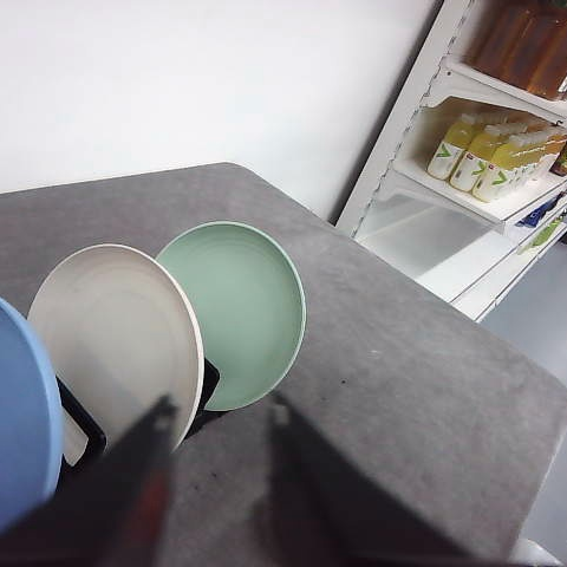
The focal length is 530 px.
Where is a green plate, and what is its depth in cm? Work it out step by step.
Pixel: (239, 280)
Opposite edges: (213, 222), (268, 391)
Size in the image = sqrt((268 - 213)**2 + (391 - 222)**2) = 178 px
True size ~ 19.1 cm
Distance from the camera = focal length * true size / size in the image = 530 * 19.1 / 178 = 56.9 cm
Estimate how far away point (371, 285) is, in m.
0.943
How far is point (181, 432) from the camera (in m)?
0.424
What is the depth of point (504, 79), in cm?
144.6
